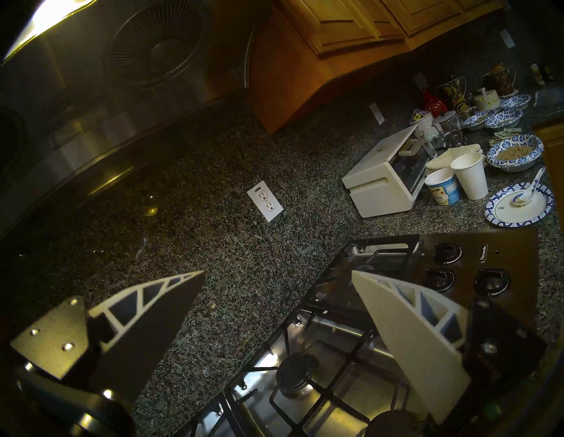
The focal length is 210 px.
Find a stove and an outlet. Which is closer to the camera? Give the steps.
Stove: pixel (324, 376), depth: about 36.1 cm
Outlet: pixel (261, 195), depth: about 64.6 cm
Comparison: 36.1 < 64.6
Closer to the camera: stove
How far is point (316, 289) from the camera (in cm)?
60.0
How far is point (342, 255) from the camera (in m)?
0.672
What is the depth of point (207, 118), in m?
0.590
